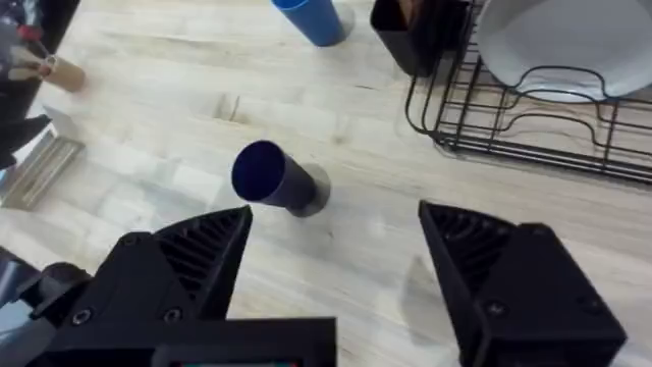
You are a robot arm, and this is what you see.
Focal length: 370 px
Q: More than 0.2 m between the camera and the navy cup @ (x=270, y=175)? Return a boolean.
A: True
